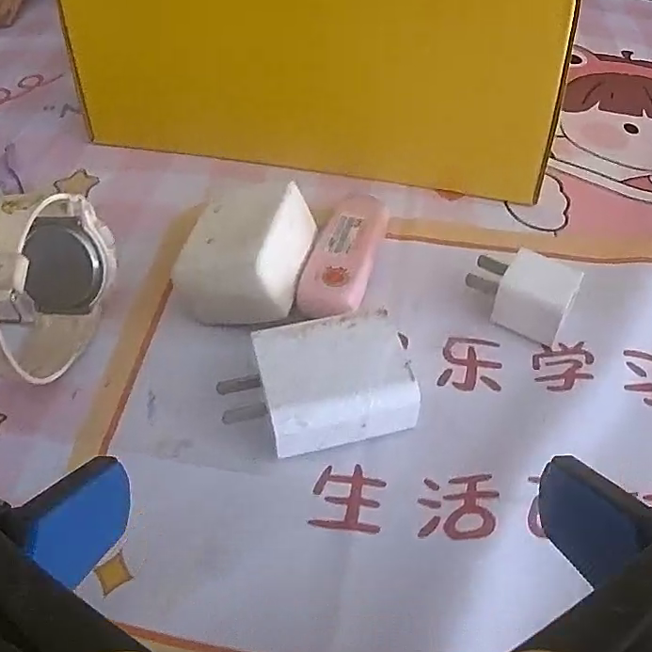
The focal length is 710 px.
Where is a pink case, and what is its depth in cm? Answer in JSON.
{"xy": [345, 256], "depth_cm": 28.3}
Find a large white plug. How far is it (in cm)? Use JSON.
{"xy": [336, 388], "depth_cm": 23.0}
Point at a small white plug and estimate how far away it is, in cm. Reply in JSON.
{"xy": [533, 294], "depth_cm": 26.3}
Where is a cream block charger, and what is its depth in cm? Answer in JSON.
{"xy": [246, 256], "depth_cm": 26.0}
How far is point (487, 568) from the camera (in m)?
0.213
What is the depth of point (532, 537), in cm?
21.9
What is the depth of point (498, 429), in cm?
24.9
